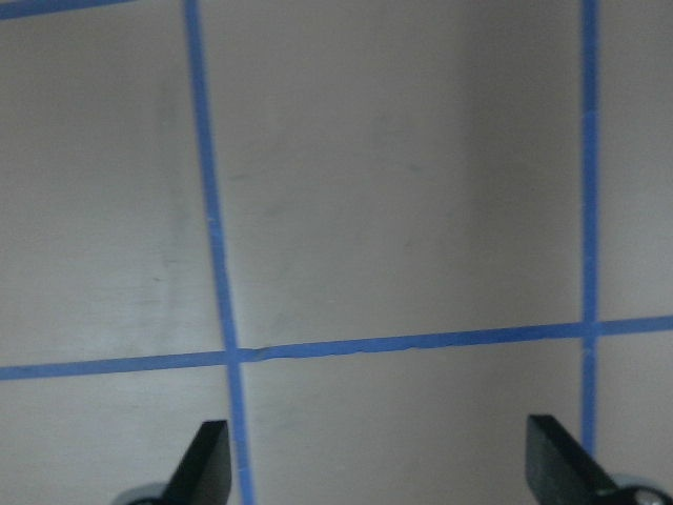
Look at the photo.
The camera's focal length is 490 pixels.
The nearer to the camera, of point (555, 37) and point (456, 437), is point (555, 37).
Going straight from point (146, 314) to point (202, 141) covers 12.3 centimetres.
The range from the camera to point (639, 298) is 31.5 centimetres.
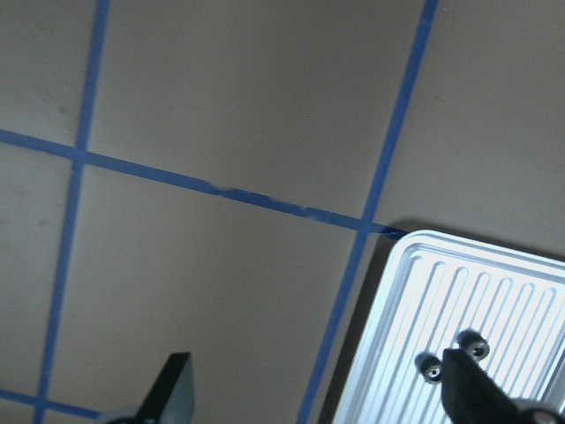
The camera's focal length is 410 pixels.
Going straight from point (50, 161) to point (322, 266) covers 23.9 centimetres.
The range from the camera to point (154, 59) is 31.0 centimetres.
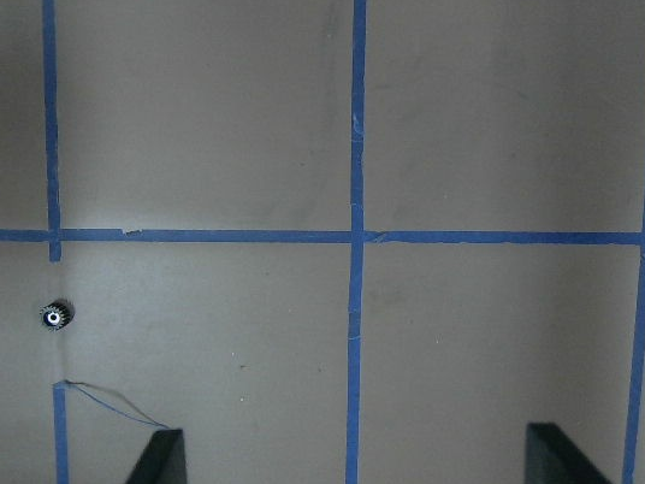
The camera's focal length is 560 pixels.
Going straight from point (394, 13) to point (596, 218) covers 23.3 centimetres.
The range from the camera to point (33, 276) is 45.4 centimetres.
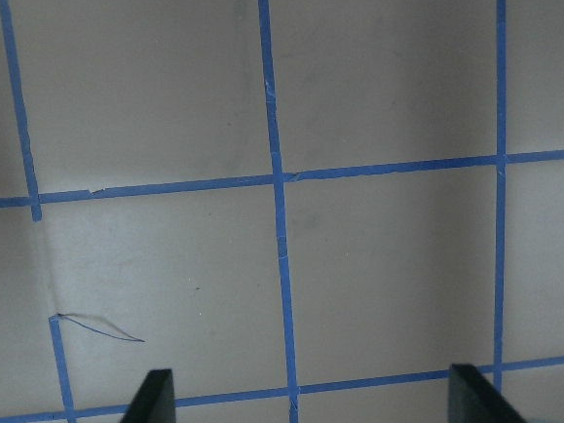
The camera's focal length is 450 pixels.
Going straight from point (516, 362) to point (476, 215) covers 18.5 centimetres.
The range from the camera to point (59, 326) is 47.5 centimetres.
